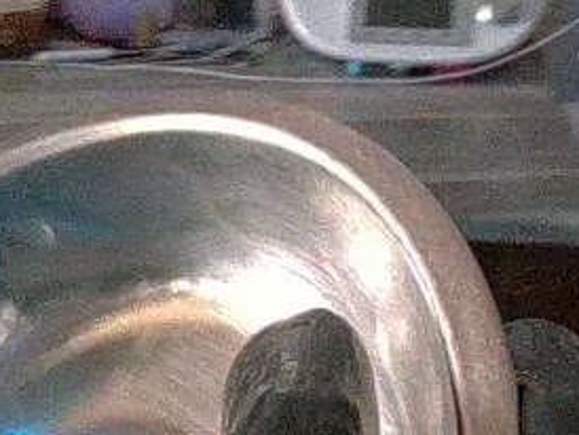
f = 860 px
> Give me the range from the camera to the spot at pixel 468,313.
That's 8.9 centimetres.
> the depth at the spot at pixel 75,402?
16.6 centimetres or so.
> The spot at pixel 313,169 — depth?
It's 12.3 centimetres away.
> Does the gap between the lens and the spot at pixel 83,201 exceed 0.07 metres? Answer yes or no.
yes
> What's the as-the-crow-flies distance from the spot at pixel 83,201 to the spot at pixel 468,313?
That's roughly 9.3 centimetres.
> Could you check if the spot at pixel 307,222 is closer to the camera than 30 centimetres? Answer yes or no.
yes
